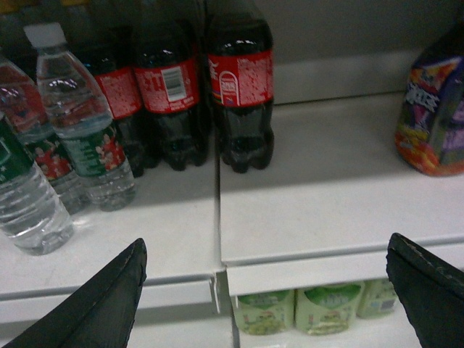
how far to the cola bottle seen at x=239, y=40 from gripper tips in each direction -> About 1.1 cm to the left, 4.5 cm up and 27.6 cm forward.
